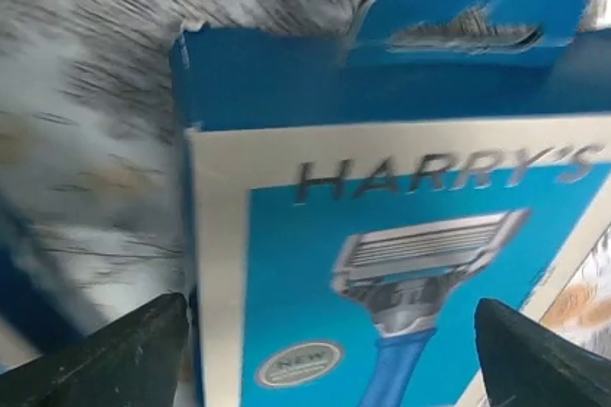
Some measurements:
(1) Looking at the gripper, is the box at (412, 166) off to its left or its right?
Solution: Right
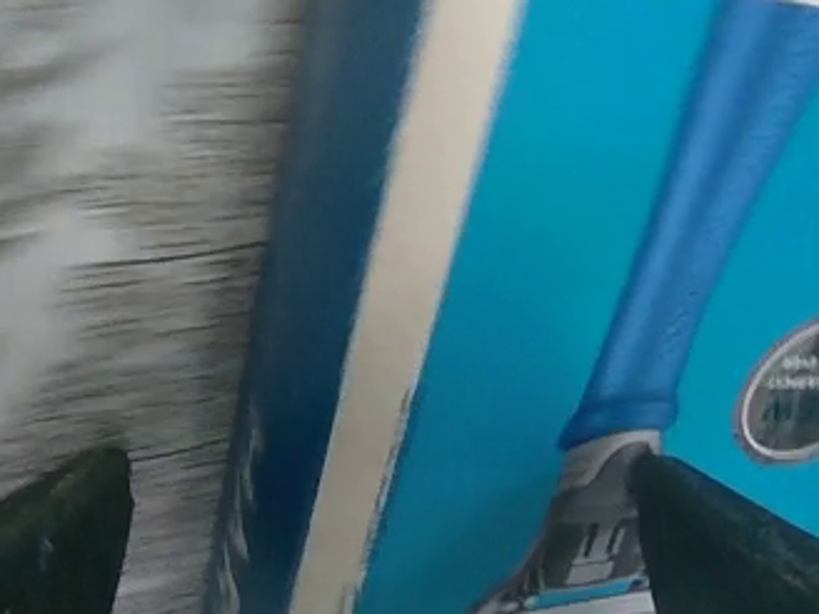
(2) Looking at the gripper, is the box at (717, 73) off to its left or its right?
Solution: Right
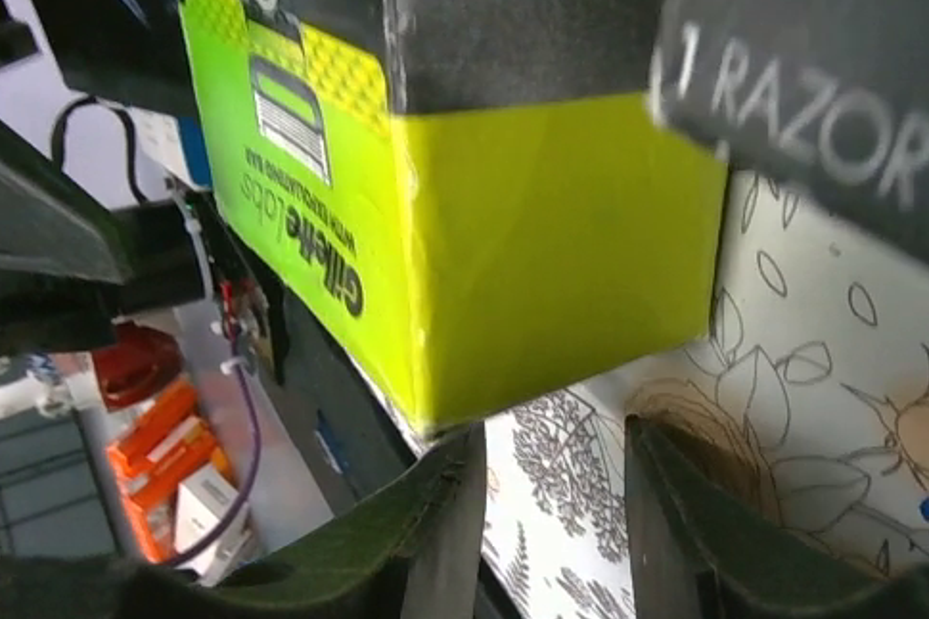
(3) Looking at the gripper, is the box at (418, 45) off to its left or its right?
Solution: Left
